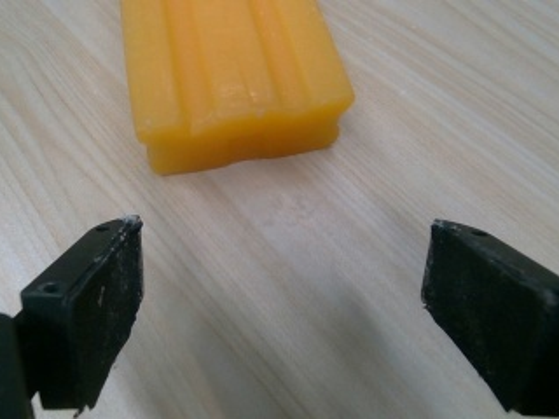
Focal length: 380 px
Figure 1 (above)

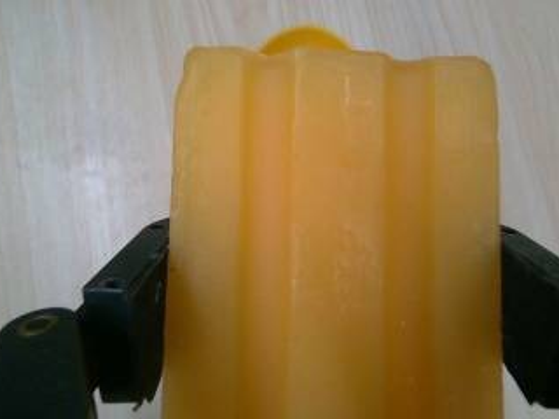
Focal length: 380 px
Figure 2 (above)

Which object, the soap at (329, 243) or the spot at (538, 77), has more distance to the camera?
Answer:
The spot at (538, 77).
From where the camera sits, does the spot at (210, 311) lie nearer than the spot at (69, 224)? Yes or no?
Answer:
Yes.
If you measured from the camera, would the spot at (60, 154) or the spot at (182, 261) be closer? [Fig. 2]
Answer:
The spot at (182, 261).
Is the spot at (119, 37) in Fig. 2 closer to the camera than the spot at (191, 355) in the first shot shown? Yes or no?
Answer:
No.
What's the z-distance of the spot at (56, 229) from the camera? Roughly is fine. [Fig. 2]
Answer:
21 centimeters.
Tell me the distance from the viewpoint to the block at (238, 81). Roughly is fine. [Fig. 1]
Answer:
12 centimeters.
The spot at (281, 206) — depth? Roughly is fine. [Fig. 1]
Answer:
14 centimeters.
